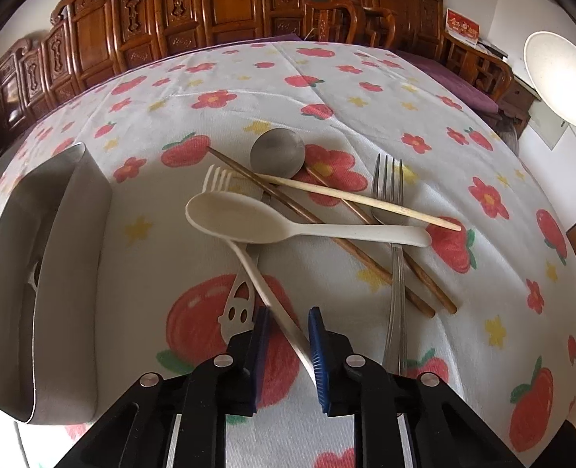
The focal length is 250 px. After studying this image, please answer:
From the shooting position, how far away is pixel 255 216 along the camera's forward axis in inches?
5.70

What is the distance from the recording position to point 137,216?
164mm

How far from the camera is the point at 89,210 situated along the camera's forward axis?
0.448 feet

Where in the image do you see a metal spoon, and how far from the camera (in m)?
[277, 147], 0.182 m

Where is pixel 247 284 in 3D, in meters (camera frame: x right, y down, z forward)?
(-0.023, 0.029, 0.135)

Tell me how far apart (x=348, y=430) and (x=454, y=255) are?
0.456 feet

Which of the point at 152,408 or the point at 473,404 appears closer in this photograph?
the point at 152,408

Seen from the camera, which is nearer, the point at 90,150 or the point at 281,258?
the point at 281,258

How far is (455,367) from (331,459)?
9.2 cm

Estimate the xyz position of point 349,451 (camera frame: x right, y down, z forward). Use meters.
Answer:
(0.032, 0.111, 0.086)

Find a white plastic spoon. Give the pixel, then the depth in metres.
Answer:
(250, 221), 0.143 metres

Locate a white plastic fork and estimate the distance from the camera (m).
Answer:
(219, 179), 0.183 m

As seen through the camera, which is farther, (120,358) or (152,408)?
(120,358)

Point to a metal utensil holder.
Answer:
(50, 261)

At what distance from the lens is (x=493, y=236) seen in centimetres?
16.2

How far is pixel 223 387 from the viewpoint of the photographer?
0.07 metres

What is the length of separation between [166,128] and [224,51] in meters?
0.33

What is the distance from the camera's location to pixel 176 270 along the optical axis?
141mm

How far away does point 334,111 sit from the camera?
0.25m

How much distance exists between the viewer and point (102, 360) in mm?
105

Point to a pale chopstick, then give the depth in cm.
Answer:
(369, 201), 16.2 cm

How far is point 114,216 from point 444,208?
27.4cm

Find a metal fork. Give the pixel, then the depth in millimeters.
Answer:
[389, 191], 179 millimeters
